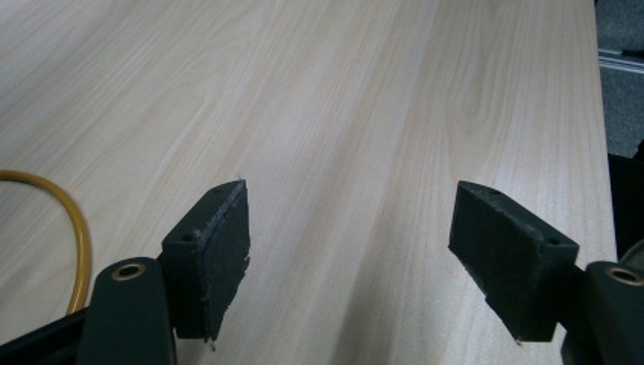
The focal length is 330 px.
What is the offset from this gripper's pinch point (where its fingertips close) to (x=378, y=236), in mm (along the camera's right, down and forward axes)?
(18, 18, 44)

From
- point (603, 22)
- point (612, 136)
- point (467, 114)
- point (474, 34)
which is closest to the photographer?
point (467, 114)

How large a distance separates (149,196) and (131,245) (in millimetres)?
27

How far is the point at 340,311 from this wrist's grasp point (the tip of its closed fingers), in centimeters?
5.5

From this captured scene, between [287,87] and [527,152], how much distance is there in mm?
145

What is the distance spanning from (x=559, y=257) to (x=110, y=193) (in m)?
0.199

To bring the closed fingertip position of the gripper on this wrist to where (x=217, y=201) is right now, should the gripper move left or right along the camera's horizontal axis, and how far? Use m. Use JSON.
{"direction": "left", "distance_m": 0.037}

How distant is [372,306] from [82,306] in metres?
0.131

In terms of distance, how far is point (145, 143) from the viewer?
0.195 metres

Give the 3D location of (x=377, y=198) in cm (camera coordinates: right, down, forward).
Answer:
(2.8, 0.8, 16.8)

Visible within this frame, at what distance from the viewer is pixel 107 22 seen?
10.33 inches

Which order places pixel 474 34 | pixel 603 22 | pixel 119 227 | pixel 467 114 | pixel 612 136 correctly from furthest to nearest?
pixel 603 22 → pixel 612 136 → pixel 474 34 → pixel 467 114 → pixel 119 227

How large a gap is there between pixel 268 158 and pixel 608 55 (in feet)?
5.809

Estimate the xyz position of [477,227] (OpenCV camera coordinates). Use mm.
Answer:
(43, 12, 91)

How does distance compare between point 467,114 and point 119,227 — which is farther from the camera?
point 467,114

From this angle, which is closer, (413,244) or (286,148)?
(413,244)

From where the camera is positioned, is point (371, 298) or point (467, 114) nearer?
point (371, 298)

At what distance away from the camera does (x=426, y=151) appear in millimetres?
181

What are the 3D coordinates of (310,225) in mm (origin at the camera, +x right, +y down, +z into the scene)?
(-6, 21, 163)

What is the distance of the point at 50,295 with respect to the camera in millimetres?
152

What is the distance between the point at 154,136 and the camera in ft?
0.650

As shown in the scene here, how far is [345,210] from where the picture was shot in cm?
16.6

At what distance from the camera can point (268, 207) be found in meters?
0.169

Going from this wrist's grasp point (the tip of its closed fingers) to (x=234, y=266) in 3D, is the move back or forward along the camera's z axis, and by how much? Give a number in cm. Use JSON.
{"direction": "back", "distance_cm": 2.5}

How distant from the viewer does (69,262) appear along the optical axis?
6.28 inches

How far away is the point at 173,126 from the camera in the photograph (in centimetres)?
20.1

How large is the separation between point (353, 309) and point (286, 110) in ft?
0.398
